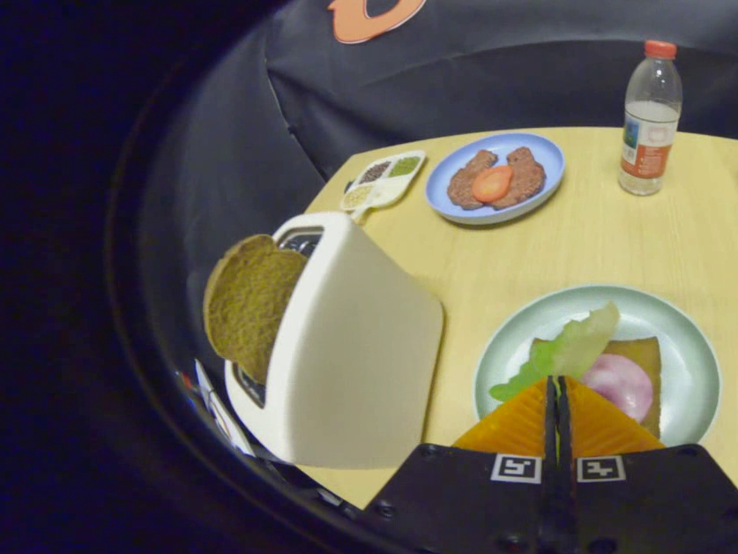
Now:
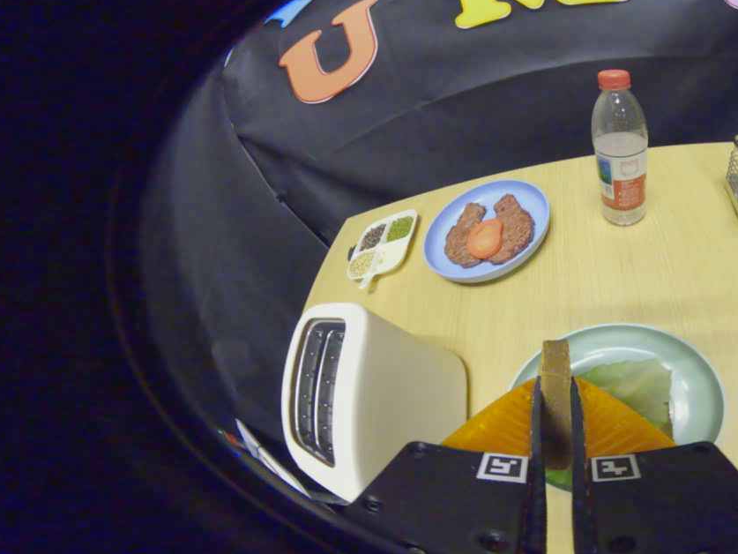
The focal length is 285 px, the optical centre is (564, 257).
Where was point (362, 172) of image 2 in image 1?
[379, 112]
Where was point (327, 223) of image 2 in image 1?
[331, 159]
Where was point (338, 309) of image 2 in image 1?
[321, 218]
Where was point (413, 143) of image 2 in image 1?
[437, 89]
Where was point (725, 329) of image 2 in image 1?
[726, 313]
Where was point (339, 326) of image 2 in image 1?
[316, 237]
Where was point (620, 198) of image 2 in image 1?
[640, 165]
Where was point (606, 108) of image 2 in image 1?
[646, 74]
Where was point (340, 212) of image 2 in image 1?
[347, 149]
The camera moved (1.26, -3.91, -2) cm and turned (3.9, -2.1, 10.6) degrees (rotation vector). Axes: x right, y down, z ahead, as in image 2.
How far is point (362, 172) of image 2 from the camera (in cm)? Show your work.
In image 1: (379, 112)
Lens distortion: too large to triangulate
Depth ≈ 57.2 cm
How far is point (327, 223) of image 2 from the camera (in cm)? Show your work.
In image 1: (331, 159)
Lens distortion: too large to triangulate
Depth ≈ 66.7 cm
